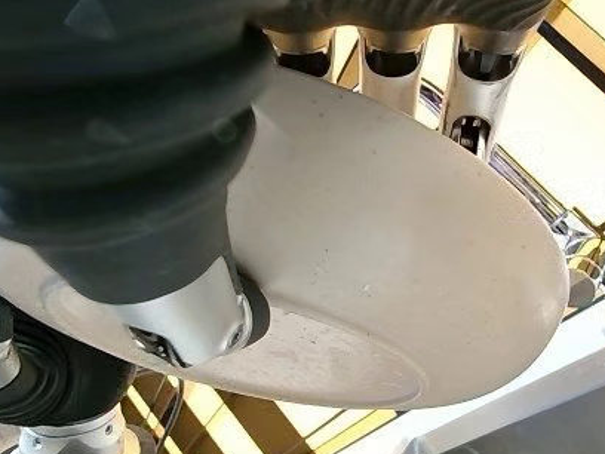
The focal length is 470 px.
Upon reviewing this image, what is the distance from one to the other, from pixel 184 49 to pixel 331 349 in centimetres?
12.5

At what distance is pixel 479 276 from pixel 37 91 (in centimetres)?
8.8

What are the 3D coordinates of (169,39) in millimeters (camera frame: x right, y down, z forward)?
(-13, -18, 48)

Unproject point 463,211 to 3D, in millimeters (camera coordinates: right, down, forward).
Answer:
(34, -3, 96)

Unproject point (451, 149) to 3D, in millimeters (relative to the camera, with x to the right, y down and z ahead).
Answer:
(30, -16, 95)

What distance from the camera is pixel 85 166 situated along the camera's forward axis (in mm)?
53

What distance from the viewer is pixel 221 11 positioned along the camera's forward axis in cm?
5.2

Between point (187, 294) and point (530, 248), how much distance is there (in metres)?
0.075

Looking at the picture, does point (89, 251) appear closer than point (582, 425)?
Yes

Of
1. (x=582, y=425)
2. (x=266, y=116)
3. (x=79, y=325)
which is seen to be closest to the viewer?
(x=266, y=116)

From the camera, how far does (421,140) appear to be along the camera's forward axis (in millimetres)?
94

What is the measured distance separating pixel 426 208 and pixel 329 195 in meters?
0.020

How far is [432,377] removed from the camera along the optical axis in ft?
0.410

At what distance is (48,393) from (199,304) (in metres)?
0.248

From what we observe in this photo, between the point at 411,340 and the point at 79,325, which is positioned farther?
the point at 79,325

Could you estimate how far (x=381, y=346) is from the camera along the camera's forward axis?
113 mm

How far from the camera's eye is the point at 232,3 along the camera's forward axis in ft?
0.173

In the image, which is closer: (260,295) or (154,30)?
(154,30)

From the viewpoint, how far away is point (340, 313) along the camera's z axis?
0.321ft

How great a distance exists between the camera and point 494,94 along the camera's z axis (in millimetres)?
113

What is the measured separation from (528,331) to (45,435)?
0.314 meters

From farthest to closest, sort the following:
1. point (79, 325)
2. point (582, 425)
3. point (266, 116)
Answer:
point (582, 425), point (79, 325), point (266, 116)

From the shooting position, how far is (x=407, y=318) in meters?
0.102
